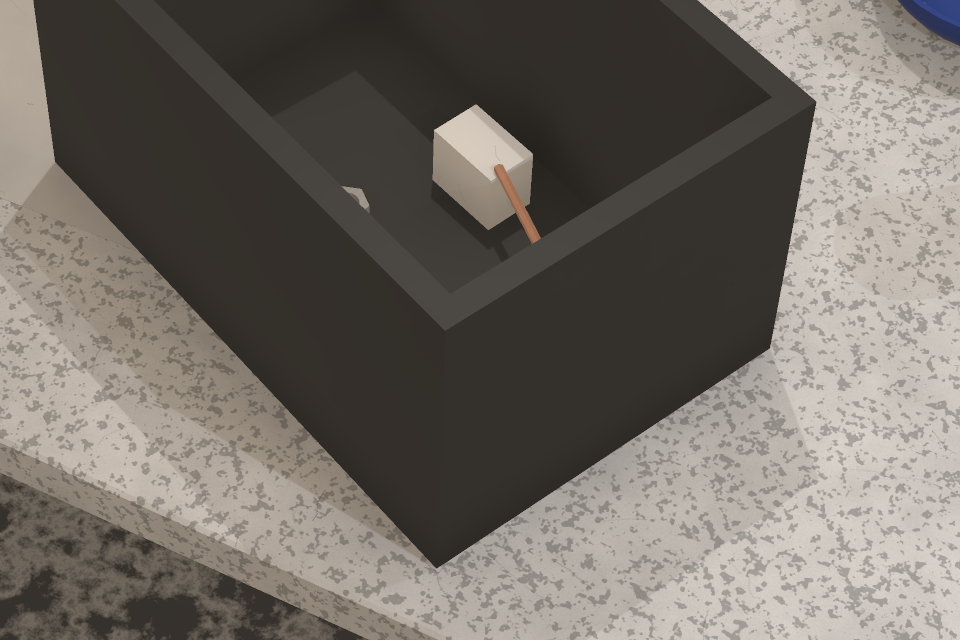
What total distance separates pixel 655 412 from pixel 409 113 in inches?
8.64

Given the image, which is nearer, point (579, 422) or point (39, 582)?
point (579, 422)

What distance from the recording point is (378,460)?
1198 millimetres

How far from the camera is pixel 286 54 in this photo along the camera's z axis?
4.563 feet

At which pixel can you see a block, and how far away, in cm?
(475,162), 130.2 cm

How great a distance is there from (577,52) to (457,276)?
12.3cm

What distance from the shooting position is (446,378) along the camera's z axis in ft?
3.61

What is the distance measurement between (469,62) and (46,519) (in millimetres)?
948

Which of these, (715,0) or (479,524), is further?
(715,0)

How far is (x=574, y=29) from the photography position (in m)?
1.26

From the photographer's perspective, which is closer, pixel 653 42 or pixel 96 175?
pixel 653 42

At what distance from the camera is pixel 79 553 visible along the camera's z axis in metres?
2.18

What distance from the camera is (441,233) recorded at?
1322 millimetres

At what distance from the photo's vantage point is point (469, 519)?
3.925 ft

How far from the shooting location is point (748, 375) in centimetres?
127.9

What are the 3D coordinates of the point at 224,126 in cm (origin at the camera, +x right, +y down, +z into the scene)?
(-10.7, -8.1, 115.0)

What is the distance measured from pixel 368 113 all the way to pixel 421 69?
0.132 ft

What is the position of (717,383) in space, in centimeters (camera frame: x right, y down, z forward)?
(11.0, 2.9, 127.5)
